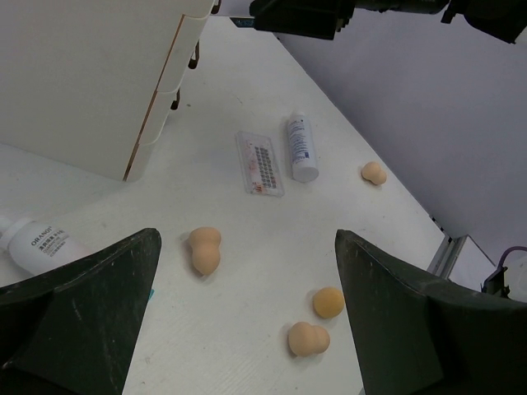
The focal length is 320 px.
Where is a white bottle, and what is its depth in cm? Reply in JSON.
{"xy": [299, 127], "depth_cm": 58.5}
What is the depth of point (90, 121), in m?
0.317
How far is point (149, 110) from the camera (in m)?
0.308
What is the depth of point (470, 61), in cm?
63.7
